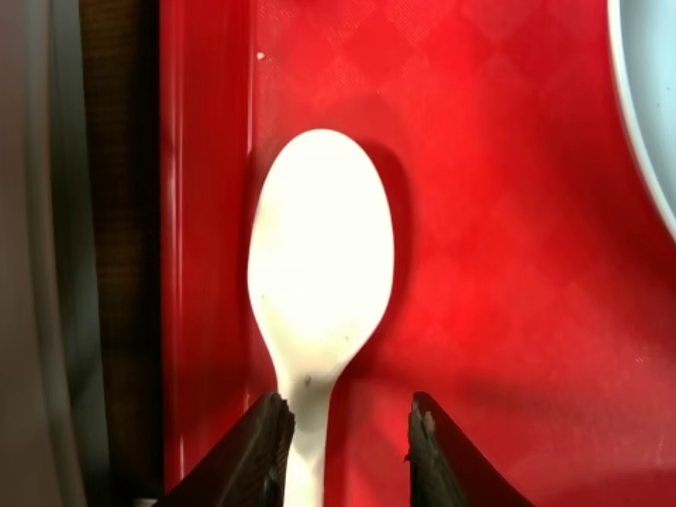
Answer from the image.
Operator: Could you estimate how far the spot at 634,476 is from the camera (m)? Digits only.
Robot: 0.104
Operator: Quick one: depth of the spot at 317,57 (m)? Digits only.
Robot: 0.108
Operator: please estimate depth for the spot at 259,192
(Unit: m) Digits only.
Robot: 0.113
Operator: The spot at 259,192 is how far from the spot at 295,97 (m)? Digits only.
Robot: 0.024
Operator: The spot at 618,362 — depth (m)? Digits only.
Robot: 0.102
